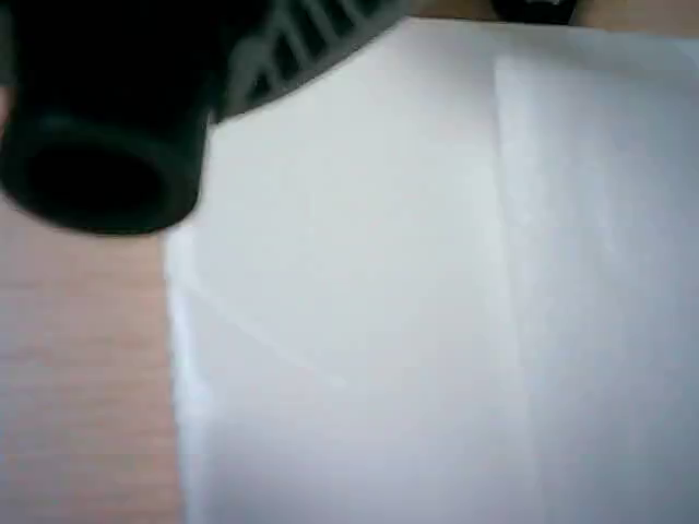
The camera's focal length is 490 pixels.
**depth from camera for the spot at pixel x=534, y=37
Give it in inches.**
Around 6.4 inches.

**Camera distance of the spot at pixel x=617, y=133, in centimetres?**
About 17.5 centimetres from the camera.

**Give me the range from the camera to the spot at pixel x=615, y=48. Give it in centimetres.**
The camera is 16.3 centimetres from the spot at pixel x=615, y=48.

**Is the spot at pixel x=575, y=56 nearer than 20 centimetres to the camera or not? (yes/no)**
yes

